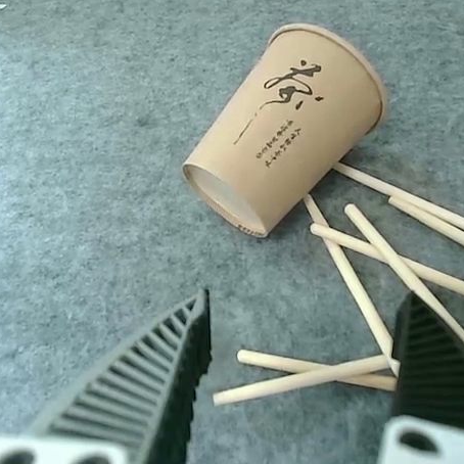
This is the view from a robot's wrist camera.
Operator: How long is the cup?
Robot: 9.6 centimeters
